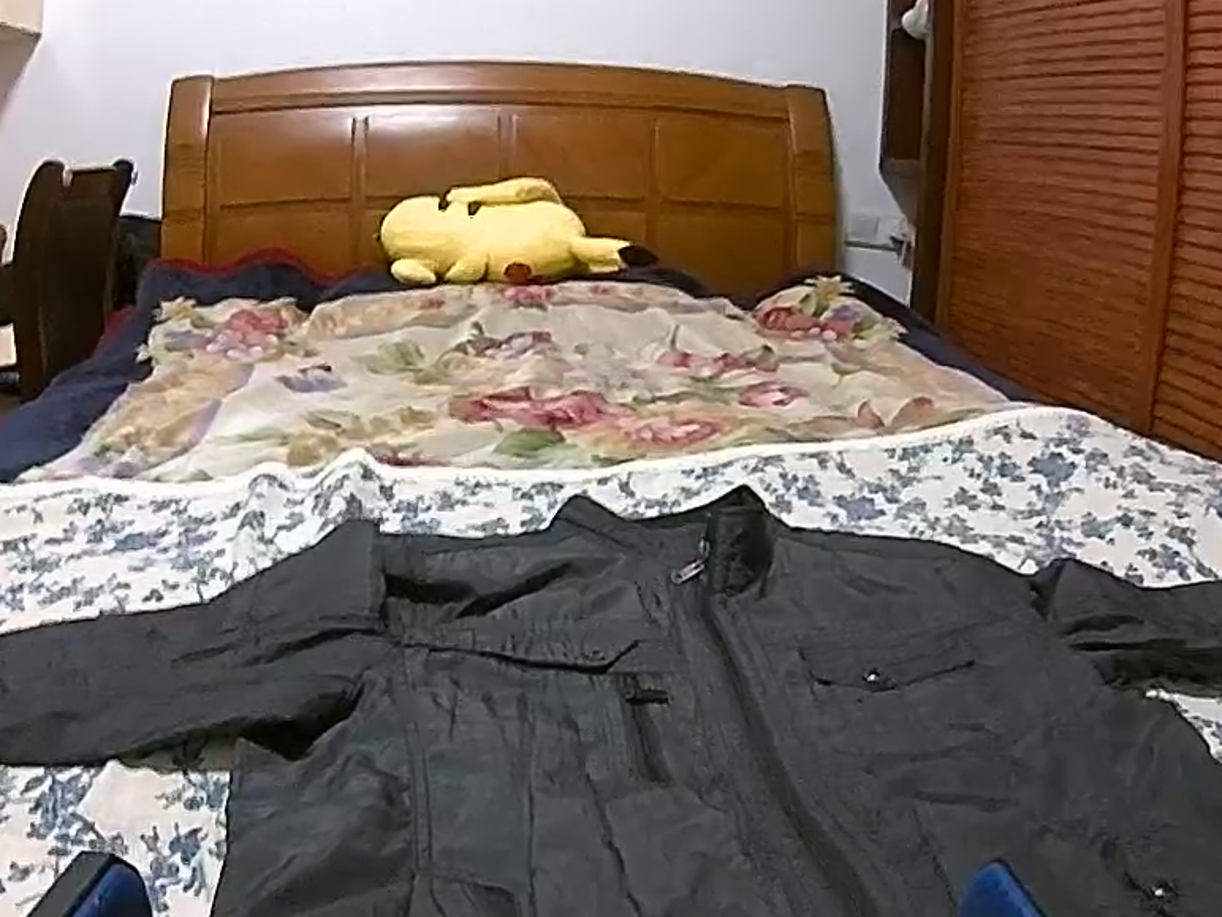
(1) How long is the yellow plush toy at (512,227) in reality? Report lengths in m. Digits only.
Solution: 0.39
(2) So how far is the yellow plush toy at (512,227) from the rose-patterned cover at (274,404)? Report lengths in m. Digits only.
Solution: 0.81
